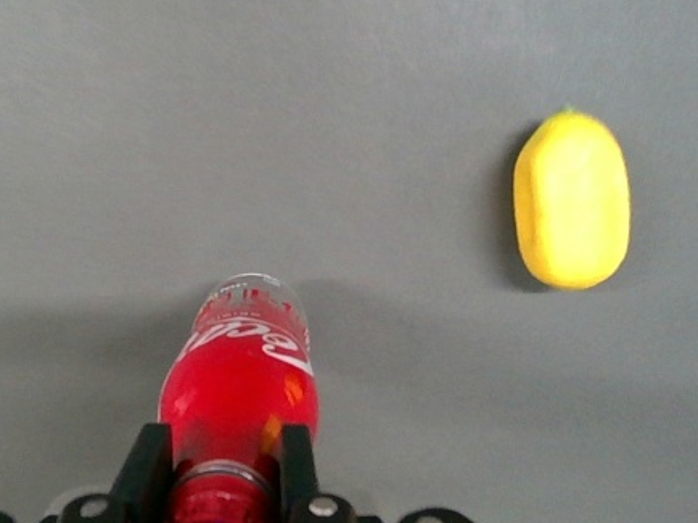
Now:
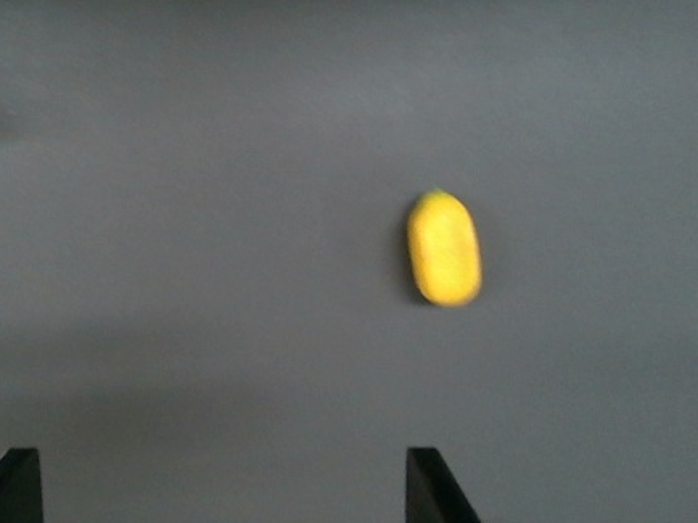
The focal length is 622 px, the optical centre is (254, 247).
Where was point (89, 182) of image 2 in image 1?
[48, 75]
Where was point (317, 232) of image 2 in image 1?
[376, 167]
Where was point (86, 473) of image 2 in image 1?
[26, 490]
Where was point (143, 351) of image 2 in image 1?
[114, 325]
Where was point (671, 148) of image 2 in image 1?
out of view
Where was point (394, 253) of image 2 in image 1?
[489, 206]
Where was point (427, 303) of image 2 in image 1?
[534, 283]
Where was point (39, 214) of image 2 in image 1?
out of view
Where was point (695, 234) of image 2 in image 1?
out of view
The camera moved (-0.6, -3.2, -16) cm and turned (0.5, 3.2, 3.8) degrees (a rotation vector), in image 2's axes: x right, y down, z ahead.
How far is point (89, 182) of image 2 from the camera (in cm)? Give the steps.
In image 1: (48, 75)
Lens distortion: small
With the camera's turn undone = (48, 75) rotated by (-0.5, -3.2, -3.8) degrees = (-2, 93)
Parallax in x = -2 - 89 = -91 px
Pixels from centre = -2 - 254 = -256 px
Depth = (focal length × move right - pixels from centre × move ahead) / parallax = (622 × (-0.6) - (-256) × (-16)) / (-91) = (-373.2 - 4096) / (-91) = -4469.2 / (-91) = 49.1 cm
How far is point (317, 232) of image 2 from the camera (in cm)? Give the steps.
In image 1: (376, 167)
Lens distortion: small
With the camera's turn undone = (376, 167) rotated by (-0.5, -3.2, -3.8) degrees = (335, 167)
Parallax in y = 167 - 232 = -65 px
Pixels from centre = 167 - 247 = -80 px
Depth = (focal length × move down - pixels from centre × move ahead) / parallax = (622 × (-3.2) - (-80) × (-16)) / (-65) = (-1990.4 - 1280) / (-65) = -3270.4 / (-65) = 50.3 cm
